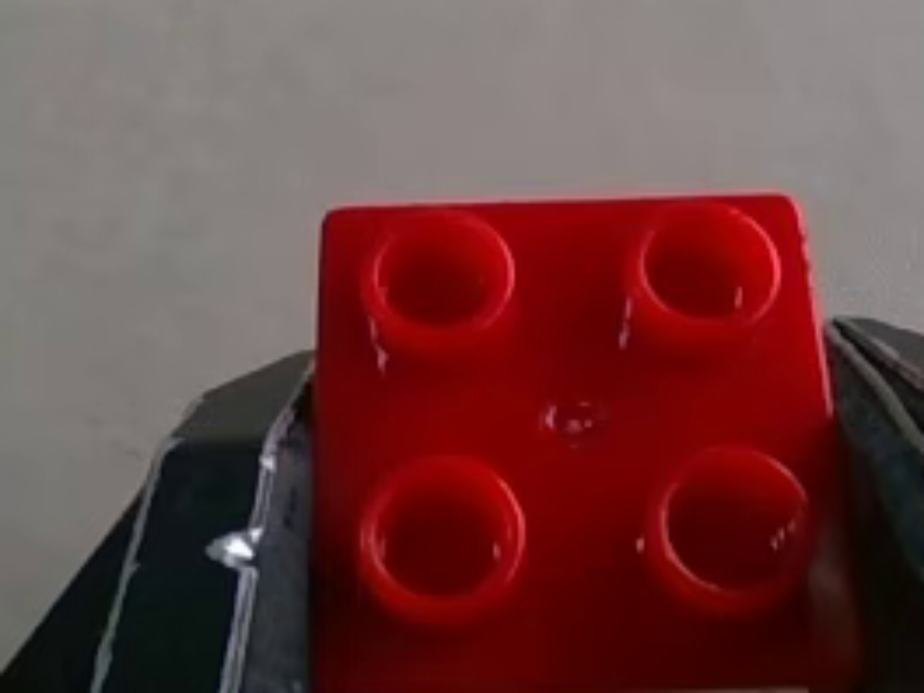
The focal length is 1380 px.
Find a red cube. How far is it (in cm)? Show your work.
Location: (579, 425)
Opposite edges: (318, 497), (843, 482)
Span in pixels = sqrt((843 - 318)^2 + (497 - 482)^2) = 525 px
Real span ≈ 3.0 cm
Depth = focal length * real span / span in pixels = 1380 * 3.0 / 525 = 7.9 cm
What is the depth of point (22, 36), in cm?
16.4
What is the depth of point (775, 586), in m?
0.074
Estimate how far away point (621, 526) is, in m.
0.078
